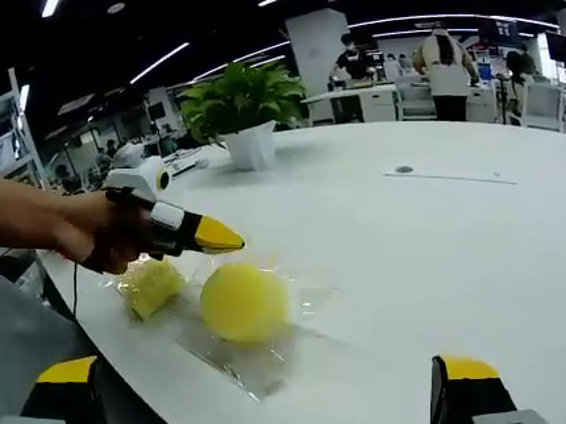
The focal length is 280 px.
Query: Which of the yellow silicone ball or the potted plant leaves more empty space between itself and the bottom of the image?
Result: the potted plant
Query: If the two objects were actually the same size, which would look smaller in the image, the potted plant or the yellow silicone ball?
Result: the potted plant
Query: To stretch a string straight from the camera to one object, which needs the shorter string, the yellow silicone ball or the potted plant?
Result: the yellow silicone ball
